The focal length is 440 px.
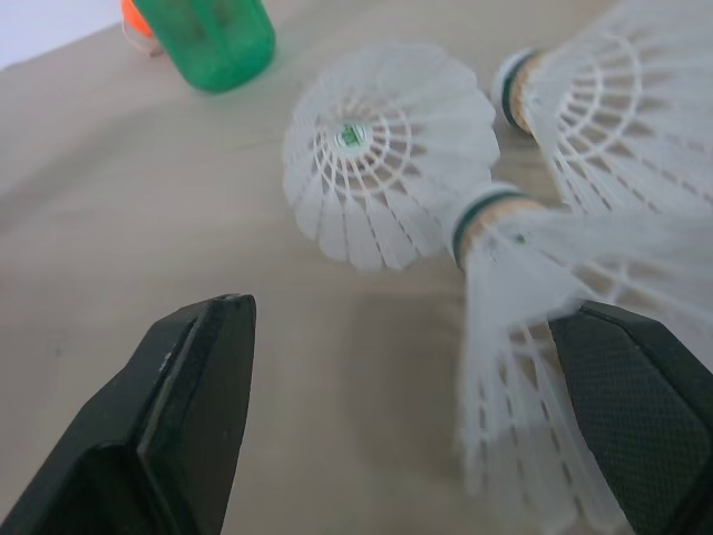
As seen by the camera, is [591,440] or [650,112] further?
[650,112]

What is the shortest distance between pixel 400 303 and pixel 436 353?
0.021 m

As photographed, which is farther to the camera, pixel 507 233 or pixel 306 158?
pixel 306 158

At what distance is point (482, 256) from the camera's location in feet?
0.347

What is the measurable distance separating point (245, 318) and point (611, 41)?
0.135 metres

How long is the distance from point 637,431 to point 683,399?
1.2 cm

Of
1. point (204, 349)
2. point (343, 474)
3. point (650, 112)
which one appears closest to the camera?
point (204, 349)

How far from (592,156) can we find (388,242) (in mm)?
67

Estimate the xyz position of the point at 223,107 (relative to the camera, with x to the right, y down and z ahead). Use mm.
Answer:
(-83, -100, 272)

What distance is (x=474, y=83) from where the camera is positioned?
0.138 m

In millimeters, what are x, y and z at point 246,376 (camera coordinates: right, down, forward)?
(-23, 22, 89)

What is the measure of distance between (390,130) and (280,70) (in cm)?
16.6

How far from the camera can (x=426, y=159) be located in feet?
0.464

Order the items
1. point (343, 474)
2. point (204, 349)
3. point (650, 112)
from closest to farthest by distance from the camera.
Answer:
point (204, 349) → point (343, 474) → point (650, 112)

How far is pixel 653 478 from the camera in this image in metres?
0.065

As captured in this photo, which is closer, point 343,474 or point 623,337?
point 623,337

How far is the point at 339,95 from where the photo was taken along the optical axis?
0.473 feet

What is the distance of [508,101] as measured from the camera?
155 mm

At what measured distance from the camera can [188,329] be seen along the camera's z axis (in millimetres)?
72

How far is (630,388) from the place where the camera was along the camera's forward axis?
70 millimetres

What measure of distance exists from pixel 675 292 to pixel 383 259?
0.245 ft

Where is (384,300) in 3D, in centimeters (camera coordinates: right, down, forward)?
(0.8, 0.9, 12.9)

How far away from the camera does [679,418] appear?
0.060 metres
